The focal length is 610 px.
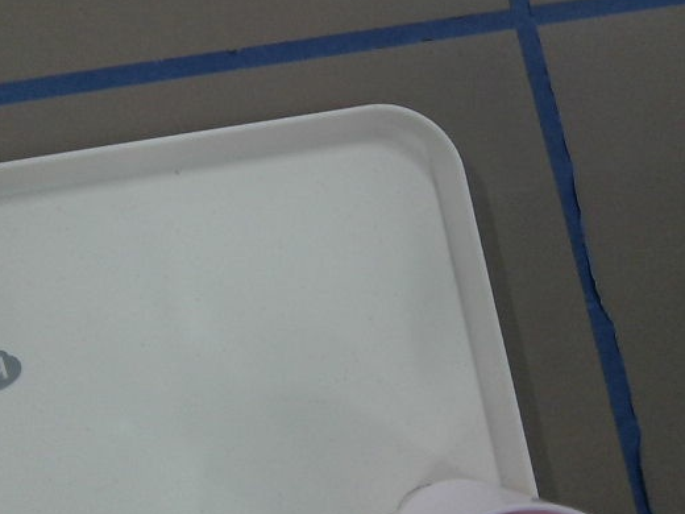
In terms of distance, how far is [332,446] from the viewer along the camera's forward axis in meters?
0.25

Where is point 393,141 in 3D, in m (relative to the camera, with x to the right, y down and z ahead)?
(0.022, -0.050, 0.267)

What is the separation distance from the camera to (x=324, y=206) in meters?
0.26

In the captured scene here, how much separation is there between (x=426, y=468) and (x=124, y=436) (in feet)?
0.40

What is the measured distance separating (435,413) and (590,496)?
0.07m

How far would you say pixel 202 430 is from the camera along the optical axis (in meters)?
0.24

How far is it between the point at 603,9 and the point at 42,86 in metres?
0.26

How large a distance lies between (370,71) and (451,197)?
0.07 meters

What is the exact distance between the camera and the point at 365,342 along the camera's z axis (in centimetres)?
25.4

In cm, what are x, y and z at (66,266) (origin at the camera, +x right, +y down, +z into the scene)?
(-11.2, 0.4, 25.1)

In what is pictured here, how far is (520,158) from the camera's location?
272 mm

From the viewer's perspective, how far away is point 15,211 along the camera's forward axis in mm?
253

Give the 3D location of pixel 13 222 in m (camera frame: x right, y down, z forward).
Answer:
(-0.134, -0.014, 0.252)

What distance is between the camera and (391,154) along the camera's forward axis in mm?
267

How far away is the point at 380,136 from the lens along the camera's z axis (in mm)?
266

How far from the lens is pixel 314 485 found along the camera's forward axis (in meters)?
0.24

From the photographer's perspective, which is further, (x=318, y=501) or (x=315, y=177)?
(x=315, y=177)

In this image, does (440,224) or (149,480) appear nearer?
(149,480)

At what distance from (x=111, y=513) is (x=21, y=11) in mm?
215

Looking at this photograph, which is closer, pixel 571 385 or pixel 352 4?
pixel 571 385

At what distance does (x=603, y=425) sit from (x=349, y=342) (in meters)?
0.11
